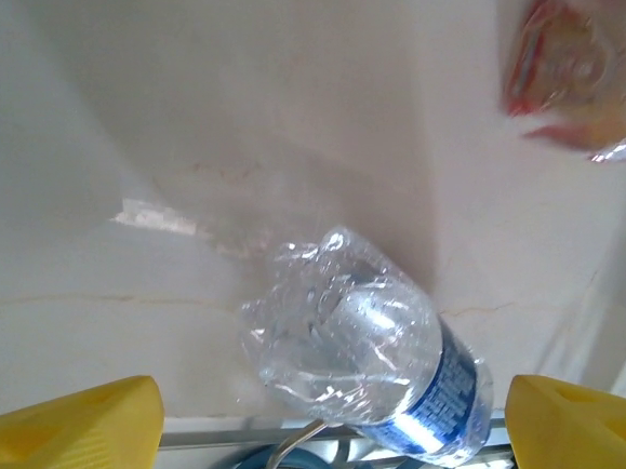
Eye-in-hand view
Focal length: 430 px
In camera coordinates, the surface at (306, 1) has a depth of 12 cm.
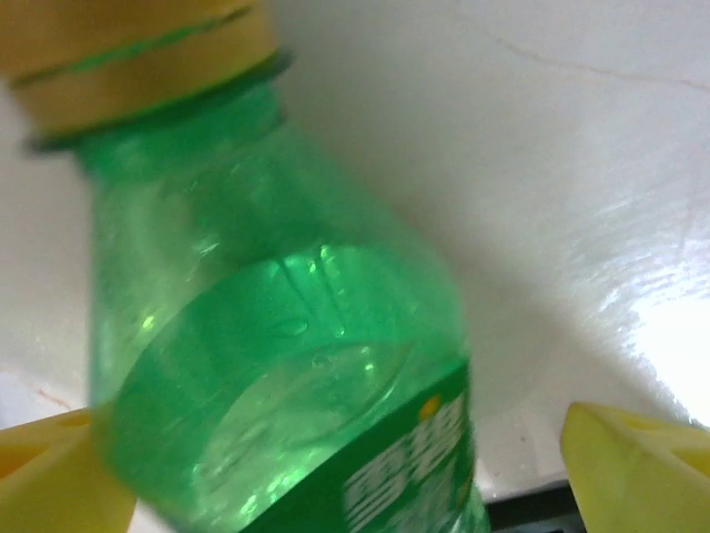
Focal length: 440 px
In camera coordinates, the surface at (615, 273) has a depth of 11 cm.
